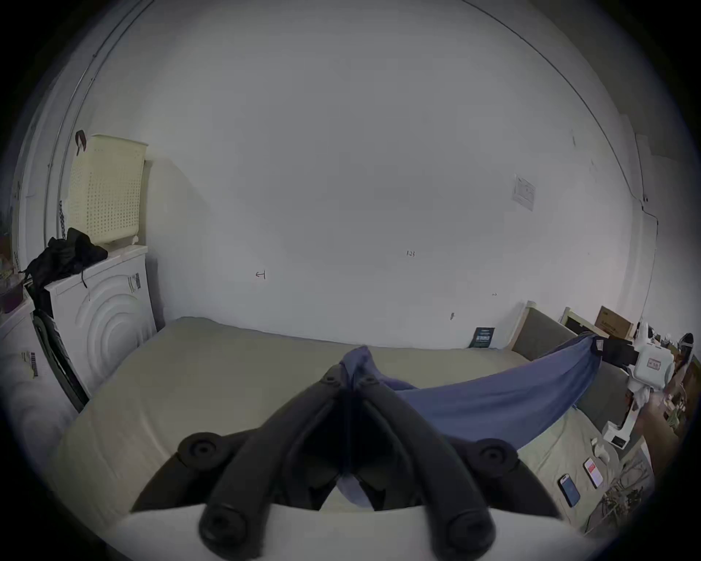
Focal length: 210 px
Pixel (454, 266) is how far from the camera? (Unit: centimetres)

The camera is 94.3 centimetres from pixel (454, 266).

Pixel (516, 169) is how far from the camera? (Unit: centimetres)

The camera is 80.6 centimetres from pixel (516, 169).

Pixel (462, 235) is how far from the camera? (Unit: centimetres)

The camera is 89.9 centimetres from pixel (462, 235).

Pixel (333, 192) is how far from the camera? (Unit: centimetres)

The camera is 78.3 centimetres from pixel (333, 192).

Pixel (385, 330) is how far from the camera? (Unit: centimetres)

The camera is 100.5 centimetres from pixel (385, 330).

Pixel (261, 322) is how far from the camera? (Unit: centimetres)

The camera is 92.2 centimetres from pixel (261, 322).

